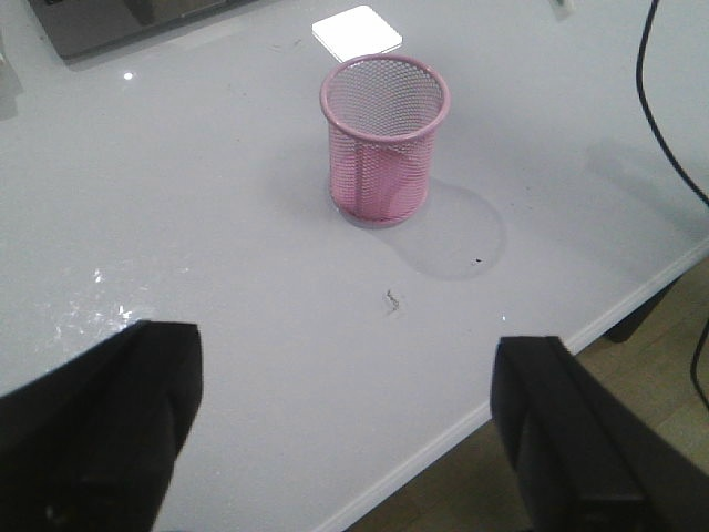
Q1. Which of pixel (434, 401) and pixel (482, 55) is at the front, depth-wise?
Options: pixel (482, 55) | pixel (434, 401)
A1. pixel (434, 401)

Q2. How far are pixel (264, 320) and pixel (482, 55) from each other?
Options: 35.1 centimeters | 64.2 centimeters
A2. 35.1 centimeters

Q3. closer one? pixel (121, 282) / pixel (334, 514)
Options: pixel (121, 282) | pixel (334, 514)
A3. pixel (334, 514)

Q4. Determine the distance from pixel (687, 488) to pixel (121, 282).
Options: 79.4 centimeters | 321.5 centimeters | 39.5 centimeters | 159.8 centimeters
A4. 39.5 centimeters

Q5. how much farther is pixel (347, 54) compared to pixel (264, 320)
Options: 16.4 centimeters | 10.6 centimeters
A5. 16.4 centimeters

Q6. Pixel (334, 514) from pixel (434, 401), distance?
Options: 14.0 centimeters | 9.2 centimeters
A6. 9.2 centimeters

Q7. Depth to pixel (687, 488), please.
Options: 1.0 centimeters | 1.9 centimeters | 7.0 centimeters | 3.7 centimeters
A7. 7.0 centimeters

